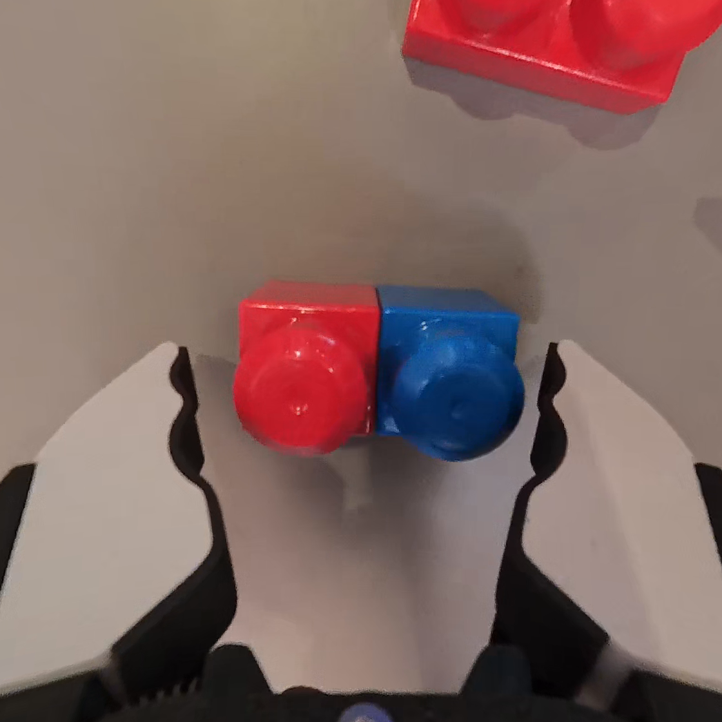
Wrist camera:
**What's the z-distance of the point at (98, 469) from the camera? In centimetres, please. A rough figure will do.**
Roughly 9 centimetres.

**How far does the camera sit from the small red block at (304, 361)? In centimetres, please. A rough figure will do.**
Roughly 10 centimetres.

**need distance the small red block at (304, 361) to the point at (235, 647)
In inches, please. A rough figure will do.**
Roughly 2 inches.

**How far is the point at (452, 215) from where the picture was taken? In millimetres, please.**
Roughly 146 millimetres.

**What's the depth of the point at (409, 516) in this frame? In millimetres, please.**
Roughly 172 millimetres.

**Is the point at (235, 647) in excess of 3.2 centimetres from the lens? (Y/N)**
Y.

